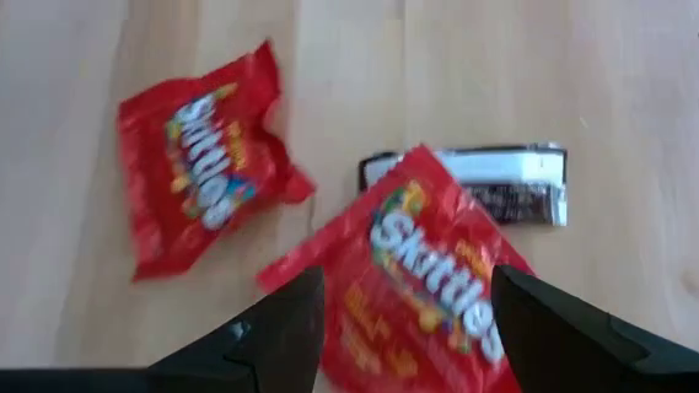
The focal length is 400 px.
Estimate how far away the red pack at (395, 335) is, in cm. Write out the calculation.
Physical span ~ 7.2 cm
Edge pixels: (333, 386), (509, 244)
Span in pixels = sqrt((509 - 333)**2 + (386 - 244)**2) = 226 px
Distance = focal length * physical span / span in pixels = 400 * 7.2 / 226 = 12.7 cm
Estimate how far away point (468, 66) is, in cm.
16.2
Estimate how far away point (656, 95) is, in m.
0.157
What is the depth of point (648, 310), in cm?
13.2
